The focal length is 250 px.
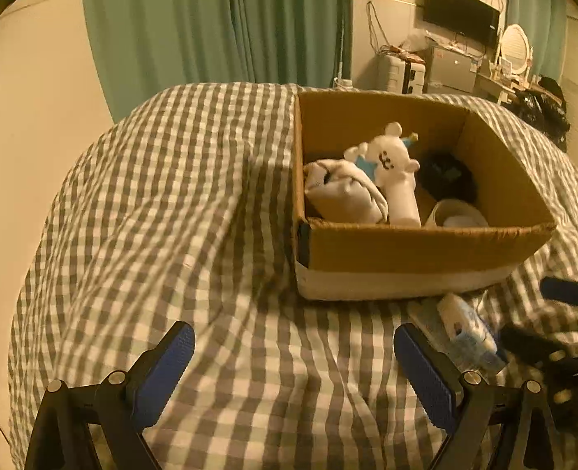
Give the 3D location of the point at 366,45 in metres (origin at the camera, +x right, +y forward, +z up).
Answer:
(0.614, 1.557, 1.559)

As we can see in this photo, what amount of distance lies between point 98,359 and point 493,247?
26.6cm

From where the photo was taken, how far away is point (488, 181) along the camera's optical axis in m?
0.212

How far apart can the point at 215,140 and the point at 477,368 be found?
0.373 meters

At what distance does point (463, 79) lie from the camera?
1.274 m

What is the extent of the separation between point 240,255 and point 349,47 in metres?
2.166

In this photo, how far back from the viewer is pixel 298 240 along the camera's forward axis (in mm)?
139

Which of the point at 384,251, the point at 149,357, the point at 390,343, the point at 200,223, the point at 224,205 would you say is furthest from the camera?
the point at 224,205

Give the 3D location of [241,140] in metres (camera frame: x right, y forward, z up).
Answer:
(-0.061, 0.307, 0.122)

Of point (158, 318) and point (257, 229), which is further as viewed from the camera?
point (257, 229)

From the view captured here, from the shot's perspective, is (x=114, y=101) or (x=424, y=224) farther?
(x=114, y=101)

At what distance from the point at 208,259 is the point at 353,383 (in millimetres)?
147

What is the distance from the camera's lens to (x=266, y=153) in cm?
31.6

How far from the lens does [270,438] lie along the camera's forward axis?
0.103m

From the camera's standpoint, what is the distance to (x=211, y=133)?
0.307 meters

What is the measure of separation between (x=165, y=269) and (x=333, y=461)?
0.167 m

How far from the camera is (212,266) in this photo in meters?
0.195

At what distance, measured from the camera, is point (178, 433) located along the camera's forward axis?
8.9 centimetres

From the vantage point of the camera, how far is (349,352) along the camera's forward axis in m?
0.175

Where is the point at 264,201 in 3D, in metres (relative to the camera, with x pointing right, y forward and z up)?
(-0.026, 0.273, 0.037)

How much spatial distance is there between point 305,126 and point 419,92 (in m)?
1.728

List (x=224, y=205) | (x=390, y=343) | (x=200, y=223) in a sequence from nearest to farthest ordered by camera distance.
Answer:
1. (x=390, y=343)
2. (x=200, y=223)
3. (x=224, y=205)

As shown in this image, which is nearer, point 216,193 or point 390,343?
point 390,343
